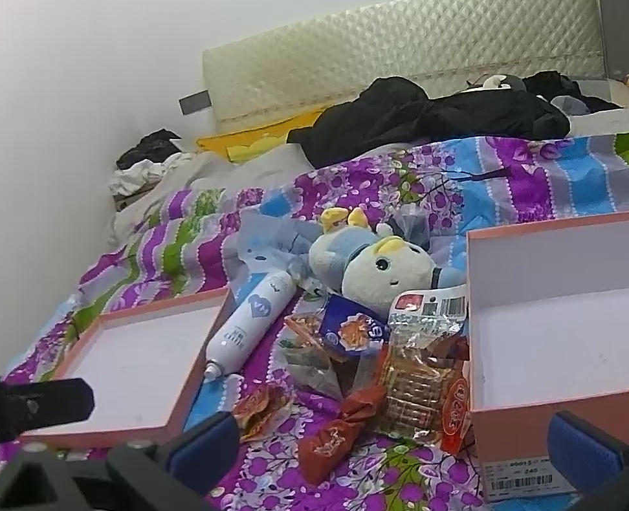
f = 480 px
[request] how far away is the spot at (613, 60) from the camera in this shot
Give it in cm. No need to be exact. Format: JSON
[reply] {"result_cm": 175}
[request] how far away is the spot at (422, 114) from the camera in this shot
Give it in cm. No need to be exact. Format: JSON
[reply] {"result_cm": 107}
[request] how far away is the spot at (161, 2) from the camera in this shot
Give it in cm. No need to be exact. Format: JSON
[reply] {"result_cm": 212}
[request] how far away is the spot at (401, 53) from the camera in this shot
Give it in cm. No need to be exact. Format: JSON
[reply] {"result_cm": 197}
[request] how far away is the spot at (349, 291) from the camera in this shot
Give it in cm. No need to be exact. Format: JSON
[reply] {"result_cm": 65}
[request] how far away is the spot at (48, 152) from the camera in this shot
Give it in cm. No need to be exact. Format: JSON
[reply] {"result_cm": 169}
